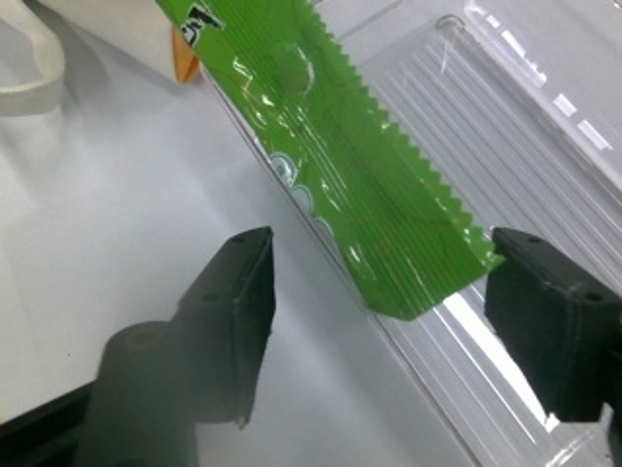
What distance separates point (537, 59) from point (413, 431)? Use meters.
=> Roughly 0.222 meters in a straight line.
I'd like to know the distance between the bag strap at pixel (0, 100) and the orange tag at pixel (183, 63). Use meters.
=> approx 0.092 meters
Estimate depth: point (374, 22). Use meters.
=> Estimated at 0.265 meters.
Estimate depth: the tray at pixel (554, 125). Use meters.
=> I'd say 0.230 meters.
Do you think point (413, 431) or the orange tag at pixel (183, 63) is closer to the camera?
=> Pretty sure it's point (413, 431).
